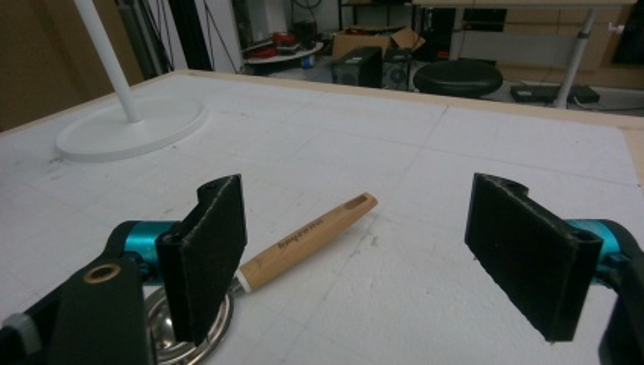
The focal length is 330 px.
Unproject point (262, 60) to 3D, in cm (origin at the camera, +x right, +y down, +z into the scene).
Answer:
(-54.1, -112.6, 301.3)

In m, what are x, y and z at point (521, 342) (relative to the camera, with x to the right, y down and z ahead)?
(0.115, 0.091, 0.187)

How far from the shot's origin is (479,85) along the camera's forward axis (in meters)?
1.115

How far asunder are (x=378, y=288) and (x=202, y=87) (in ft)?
1.841

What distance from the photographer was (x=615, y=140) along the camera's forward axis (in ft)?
1.162

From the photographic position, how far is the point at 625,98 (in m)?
1.855

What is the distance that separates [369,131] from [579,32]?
1667mm

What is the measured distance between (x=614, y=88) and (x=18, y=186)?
2.701 m

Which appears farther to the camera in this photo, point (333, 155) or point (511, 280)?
point (333, 155)

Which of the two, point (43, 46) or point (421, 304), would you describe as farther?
point (43, 46)

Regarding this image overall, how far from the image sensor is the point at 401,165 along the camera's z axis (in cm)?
34.9

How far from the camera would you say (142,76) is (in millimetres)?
1938

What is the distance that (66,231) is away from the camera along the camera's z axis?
0.305m

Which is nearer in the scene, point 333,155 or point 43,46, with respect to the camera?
point 333,155

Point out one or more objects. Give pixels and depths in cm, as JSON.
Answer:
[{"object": "stand", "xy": [134, 126], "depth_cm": 47.4}, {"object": "ladle", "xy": [304, 236], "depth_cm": 23.9}]

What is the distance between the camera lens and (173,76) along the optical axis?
2.407 ft

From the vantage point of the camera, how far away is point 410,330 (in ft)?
0.651

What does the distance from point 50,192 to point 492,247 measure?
0.444 meters
